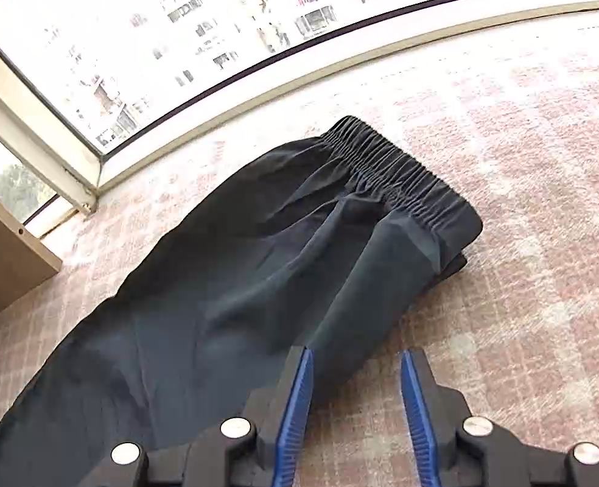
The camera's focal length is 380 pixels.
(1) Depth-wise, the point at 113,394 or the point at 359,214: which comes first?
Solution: I'd say the point at 359,214.
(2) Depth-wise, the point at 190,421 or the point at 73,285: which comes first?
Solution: I'd say the point at 190,421.
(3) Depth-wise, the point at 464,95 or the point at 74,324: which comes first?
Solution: I'd say the point at 464,95.
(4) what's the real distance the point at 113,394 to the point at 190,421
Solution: Roughly 88 millimetres in a straight line.
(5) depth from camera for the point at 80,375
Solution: I'd say 276 millimetres.
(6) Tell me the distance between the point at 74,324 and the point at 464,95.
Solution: Straight line: 430 millimetres.
